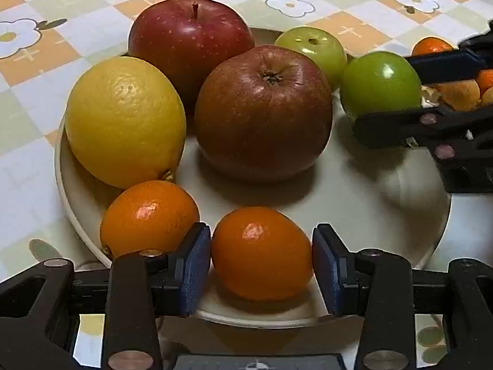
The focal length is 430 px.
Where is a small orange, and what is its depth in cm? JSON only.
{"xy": [261, 256], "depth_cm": 14.1}
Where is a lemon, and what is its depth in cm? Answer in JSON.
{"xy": [123, 118], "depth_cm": 17.1}
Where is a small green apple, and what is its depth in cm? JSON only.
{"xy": [313, 42], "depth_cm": 24.4}
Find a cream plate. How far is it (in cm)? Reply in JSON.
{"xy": [387, 199], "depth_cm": 21.7}
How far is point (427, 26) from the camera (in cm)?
38.7
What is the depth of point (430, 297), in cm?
9.5
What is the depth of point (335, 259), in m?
0.115
